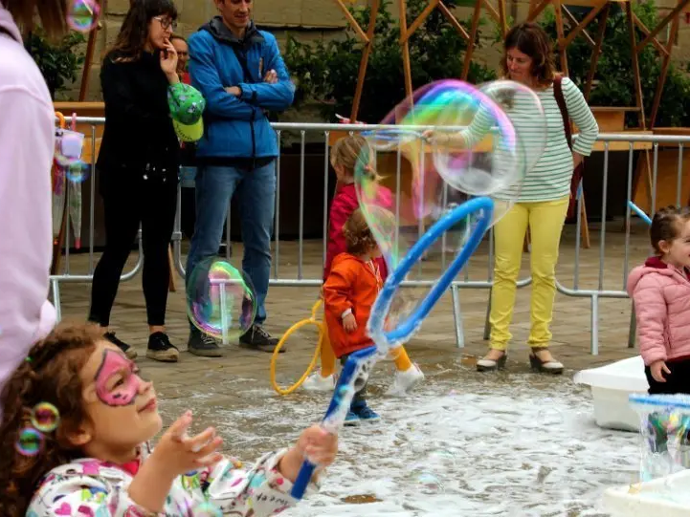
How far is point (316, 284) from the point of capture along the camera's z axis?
8329mm

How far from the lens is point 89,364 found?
2.33 m

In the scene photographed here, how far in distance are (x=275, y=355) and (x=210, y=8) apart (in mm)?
6517

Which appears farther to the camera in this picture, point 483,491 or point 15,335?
point 483,491

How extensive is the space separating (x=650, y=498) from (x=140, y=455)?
2173 millimetres

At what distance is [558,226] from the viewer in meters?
6.94

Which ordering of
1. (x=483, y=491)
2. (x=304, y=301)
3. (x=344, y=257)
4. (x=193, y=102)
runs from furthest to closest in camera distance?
(x=304, y=301), (x=193, y=102), (x=344, y=257), (x=483, y=491)

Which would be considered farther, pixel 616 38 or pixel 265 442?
pixel 616 38

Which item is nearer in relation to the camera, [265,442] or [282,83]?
[265,442]

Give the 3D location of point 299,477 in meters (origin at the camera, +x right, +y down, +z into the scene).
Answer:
(-0.08, 0.38, 2.43)

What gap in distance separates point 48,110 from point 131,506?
2.16 ft

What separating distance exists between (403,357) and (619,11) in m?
8.60

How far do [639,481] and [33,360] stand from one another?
321cm

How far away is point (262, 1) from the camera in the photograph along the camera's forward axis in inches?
489

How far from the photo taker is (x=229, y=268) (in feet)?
22.2

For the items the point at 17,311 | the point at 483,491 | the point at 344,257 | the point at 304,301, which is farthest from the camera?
the point at 304,301

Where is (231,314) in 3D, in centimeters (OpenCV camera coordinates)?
(-54, 27, 662)

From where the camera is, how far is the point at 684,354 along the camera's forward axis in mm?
5376

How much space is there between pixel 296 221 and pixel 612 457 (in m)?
7.18

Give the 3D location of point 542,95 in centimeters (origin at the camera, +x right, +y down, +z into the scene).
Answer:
(96, -80, 678)

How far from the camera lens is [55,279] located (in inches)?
311

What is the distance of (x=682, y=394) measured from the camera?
17.3 feet

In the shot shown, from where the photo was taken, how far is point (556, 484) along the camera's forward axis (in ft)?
16.1
